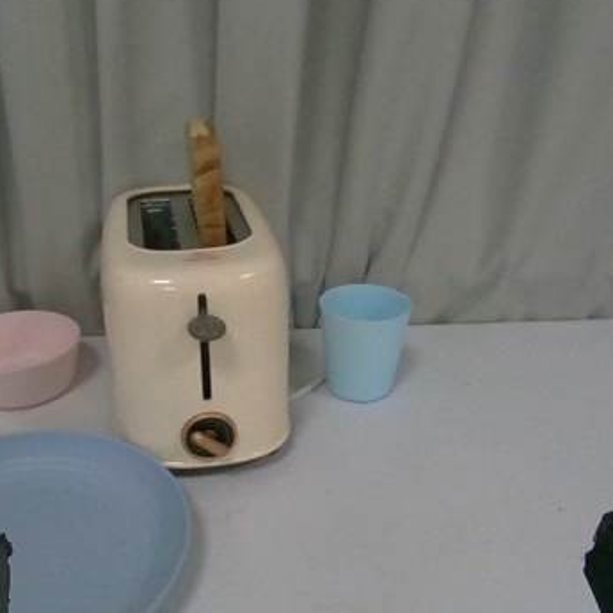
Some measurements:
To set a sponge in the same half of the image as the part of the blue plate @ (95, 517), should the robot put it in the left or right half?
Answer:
left
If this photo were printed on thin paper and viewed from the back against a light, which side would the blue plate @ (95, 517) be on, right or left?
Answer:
right
